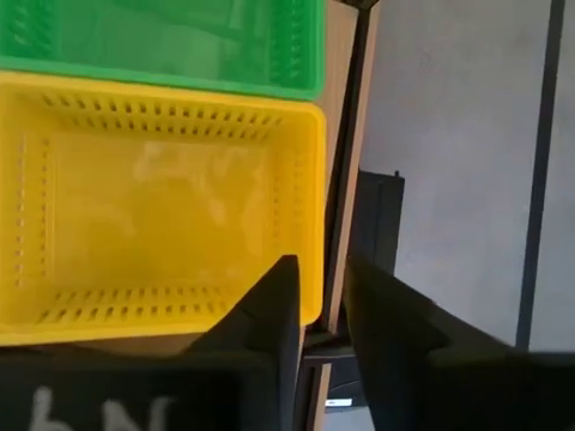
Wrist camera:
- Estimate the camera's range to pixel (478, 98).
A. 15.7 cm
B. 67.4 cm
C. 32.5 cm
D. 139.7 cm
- D
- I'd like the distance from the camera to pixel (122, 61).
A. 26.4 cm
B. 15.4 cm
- A
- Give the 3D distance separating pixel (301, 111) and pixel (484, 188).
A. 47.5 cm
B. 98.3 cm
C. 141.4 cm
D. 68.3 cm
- C
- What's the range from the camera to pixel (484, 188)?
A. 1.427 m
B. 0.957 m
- A
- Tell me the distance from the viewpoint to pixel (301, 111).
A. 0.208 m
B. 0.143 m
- A
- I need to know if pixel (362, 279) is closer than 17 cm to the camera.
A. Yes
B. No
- A
